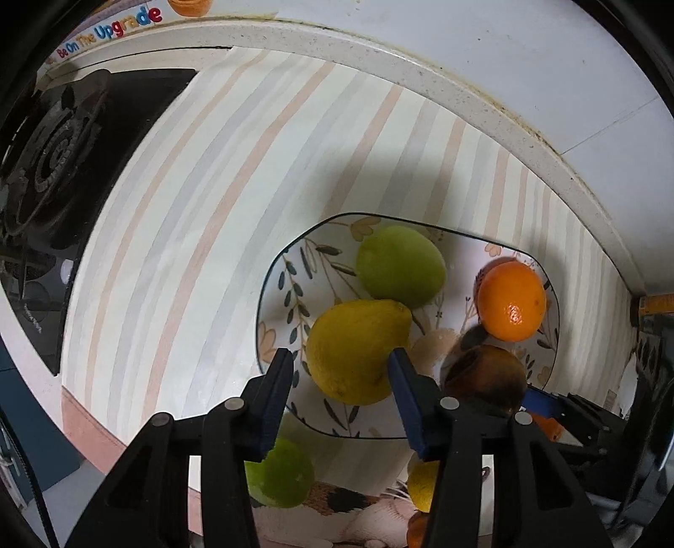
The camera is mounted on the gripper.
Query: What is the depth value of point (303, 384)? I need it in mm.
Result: about 167mm
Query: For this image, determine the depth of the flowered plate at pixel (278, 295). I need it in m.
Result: about 0.165m
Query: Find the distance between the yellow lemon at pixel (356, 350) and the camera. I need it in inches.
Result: about 4.9in
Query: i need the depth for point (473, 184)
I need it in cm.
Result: about 21.5cm
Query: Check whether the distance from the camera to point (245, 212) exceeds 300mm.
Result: no
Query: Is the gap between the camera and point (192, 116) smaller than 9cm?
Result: no
